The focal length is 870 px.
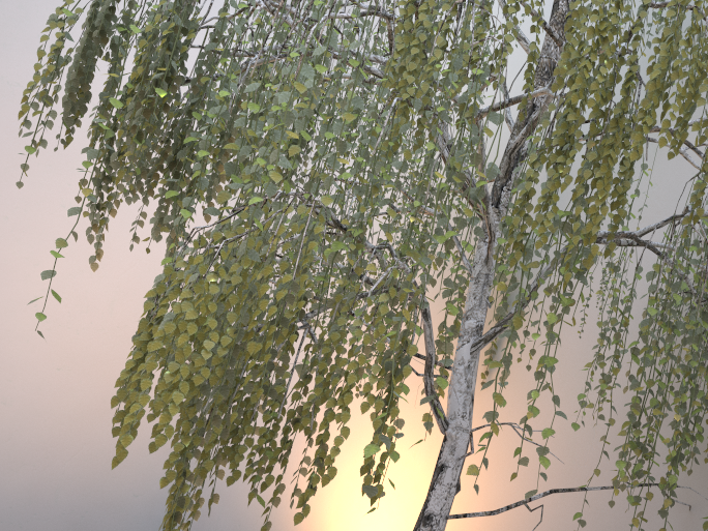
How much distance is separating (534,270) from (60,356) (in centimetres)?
225

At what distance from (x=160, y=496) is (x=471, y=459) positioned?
2020 millimetres

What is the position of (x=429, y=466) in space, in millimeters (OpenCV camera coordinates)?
(273, 783, 3476)

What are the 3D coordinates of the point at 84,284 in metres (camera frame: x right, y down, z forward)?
(-1.15, 0.11, 4.54)

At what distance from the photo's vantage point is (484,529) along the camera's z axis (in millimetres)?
3157

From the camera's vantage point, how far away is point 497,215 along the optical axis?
107 inches

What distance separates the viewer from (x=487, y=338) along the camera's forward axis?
2.65m

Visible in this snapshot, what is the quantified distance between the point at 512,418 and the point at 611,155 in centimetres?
167

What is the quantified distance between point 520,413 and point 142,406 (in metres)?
1.79

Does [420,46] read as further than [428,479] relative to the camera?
No

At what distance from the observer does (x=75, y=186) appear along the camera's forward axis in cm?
451

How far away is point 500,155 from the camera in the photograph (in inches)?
145

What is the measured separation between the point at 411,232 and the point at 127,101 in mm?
721

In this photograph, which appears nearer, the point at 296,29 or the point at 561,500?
the point at 296,29

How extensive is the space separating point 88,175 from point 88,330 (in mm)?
690

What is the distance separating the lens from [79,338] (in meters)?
4.54

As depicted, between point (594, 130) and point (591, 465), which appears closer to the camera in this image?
point (594, 130)

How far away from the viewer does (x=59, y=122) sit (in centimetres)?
447

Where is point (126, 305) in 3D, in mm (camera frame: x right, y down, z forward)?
(-1009, 208, 4649)

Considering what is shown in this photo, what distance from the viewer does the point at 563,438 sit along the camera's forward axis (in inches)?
118

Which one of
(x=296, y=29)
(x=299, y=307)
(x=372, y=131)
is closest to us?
(x=299, y=307)

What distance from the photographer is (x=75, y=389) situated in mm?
4531

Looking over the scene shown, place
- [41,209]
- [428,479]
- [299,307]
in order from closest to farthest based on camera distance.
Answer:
[299,307] → [428,479] → [41,209]
